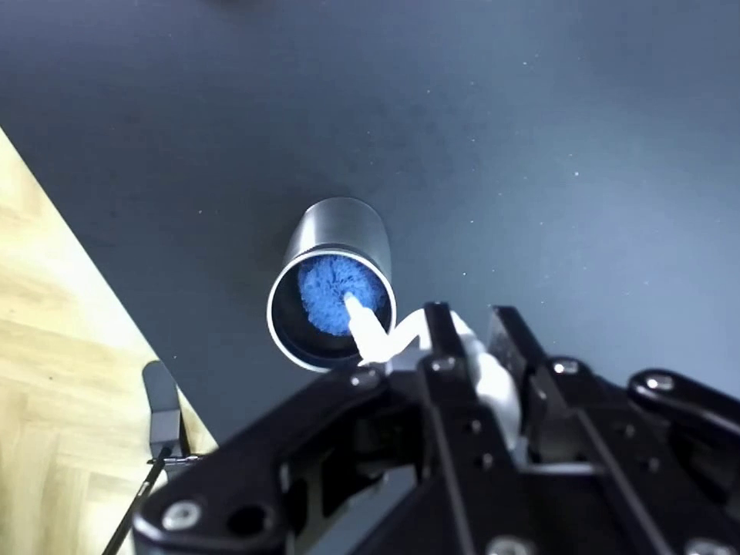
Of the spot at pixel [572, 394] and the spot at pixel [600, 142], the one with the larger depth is the spot at pixel [600, 142].
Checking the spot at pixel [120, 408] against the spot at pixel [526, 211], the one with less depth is the spot at pixel [526, 211].
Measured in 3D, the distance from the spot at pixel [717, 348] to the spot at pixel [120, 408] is 1333 mm.
